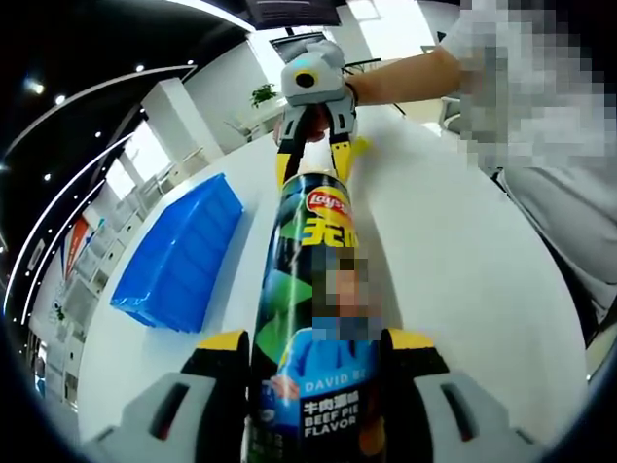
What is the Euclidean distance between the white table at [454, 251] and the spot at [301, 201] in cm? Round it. 13 cm.
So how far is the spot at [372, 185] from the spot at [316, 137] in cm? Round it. 11 cm.
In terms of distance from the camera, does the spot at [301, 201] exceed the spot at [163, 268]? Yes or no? No.
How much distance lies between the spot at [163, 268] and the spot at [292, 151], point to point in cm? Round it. 20 cm.
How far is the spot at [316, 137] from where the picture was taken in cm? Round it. 28 cm.
